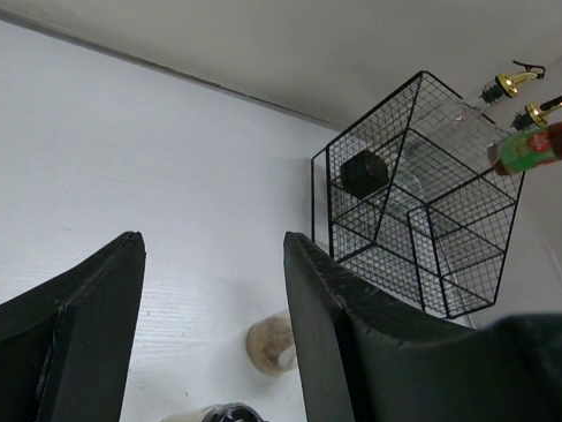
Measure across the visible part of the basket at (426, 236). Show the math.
Actual size ≈ 38.3 cm
Edges: (342, 133), (504, 263)
Apparent size = √((504 − 342)² + (263 − 133)²) = 208 px
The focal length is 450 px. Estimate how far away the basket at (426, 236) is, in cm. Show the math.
Depth = focal length × actual size / apparent size = 450 × 38.3 / 208 = 82.9 cm
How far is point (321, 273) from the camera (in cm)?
10.2
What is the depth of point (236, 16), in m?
0.638
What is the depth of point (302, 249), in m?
0.121
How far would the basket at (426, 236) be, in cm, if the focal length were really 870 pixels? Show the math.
Depth = focal length × actual size / apparent size = 870 × 38.3 / 208 = 160.2 cm
